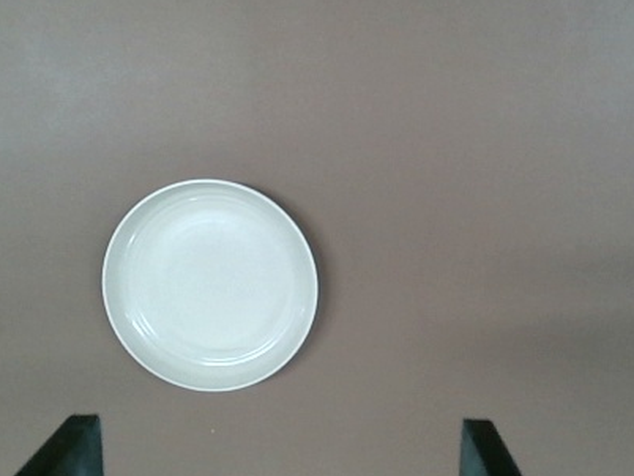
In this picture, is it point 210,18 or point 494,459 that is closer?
point 494,459

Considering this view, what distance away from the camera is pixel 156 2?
544mm

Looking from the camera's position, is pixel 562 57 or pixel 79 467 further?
pixel 562 57

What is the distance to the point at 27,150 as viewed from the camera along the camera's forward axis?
22.64 inches

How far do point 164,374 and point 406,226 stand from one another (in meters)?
0.267

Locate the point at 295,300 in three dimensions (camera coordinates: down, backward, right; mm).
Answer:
(57, -570, -20)

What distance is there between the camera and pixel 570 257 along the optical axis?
0.558m

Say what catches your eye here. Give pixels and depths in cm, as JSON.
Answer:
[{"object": "beige plate", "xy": [208, 284], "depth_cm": 58.0}]

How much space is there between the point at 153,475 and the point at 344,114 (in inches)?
15.90

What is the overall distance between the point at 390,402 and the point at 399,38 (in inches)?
13.42

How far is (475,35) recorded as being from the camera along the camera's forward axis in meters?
0.531

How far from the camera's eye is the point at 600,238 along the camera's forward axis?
1.816 ft

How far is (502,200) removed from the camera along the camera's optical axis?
55.4cm

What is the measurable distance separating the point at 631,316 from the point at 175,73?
18.79 inches

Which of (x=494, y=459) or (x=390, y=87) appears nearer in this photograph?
(x=494, y=459)

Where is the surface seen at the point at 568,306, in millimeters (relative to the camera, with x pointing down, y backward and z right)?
(64, -565, 234)

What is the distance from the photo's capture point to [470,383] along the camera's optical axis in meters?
0.584

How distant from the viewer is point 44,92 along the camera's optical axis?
565 mm
